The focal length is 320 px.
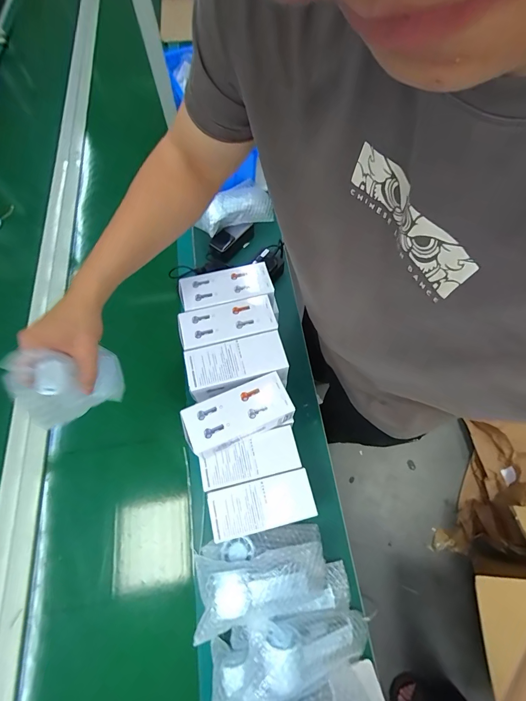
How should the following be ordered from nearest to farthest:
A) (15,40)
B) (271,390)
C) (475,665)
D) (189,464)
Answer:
1. (271,390)
2. (189,464)
3. (475,665)
4. (15,40)

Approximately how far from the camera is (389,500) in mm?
1314

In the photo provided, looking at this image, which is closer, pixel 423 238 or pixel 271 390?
pixel 423 238

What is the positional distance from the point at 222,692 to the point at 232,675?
0.075 ft

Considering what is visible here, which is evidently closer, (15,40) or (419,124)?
(419,124)

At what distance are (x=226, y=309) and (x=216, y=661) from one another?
0.564 metres

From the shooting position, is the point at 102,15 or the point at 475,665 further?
the point at 102,15

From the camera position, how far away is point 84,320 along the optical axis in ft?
1.366

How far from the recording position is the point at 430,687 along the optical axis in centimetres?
109.6

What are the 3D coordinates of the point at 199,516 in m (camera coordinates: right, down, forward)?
(-0.123, 0.324, 0.631)

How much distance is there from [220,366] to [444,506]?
4.218 feet

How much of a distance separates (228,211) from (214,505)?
0.675 meters

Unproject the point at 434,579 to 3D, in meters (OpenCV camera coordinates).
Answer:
(0.680, 0.909, 1.277)

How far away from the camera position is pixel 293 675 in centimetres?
44.8

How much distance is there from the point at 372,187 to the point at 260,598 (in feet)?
1.806

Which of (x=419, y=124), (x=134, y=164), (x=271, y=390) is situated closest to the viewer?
(x=419, y=124)

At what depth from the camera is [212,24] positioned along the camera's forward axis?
248mm

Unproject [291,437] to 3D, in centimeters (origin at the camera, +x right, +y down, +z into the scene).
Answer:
(4.8, 14.9, 55.4)

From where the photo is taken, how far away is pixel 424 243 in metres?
0.239

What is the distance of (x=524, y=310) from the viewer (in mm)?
190

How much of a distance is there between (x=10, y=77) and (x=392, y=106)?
7.596 feet

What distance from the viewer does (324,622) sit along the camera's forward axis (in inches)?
20.56

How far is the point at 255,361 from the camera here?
20.87 inches
